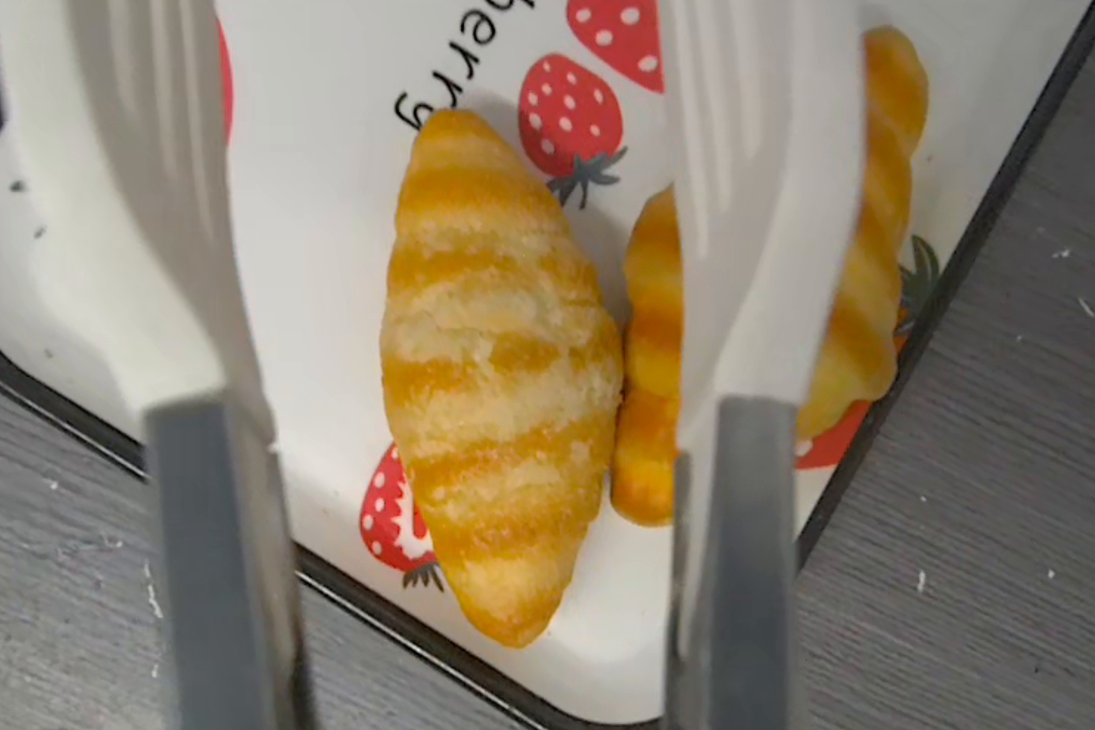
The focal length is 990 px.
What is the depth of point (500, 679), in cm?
29.3
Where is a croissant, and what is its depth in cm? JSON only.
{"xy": [503, 370], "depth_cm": 25.7}
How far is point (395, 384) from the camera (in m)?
0.271
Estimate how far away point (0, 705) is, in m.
0.301
